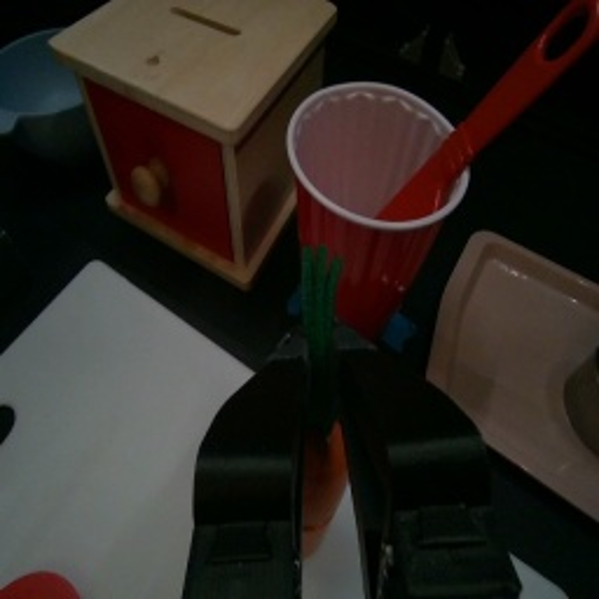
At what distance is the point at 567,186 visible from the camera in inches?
15.25

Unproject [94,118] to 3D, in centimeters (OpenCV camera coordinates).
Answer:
(-15.9, -10.4, 28.0)

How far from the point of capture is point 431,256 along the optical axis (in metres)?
0.333

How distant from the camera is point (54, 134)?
0.325 m

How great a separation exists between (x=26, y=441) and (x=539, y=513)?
1.084 ft

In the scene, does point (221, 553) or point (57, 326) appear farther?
point (57, 326)

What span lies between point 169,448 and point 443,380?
0.191 m

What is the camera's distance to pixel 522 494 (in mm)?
233

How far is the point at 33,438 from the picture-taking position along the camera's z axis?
23.9 centimetres

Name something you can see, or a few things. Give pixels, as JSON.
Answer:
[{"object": "carrot", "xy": [324, 471]}]

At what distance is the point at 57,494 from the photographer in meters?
0.223

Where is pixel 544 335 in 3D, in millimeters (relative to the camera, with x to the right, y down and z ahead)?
(194, 23, 291)

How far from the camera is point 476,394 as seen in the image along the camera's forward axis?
26.5 centimetres

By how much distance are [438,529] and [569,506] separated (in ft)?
0.740

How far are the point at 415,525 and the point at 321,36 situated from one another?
0.921 ft

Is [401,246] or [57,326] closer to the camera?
[401,246]

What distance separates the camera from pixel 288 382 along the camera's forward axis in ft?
0.323
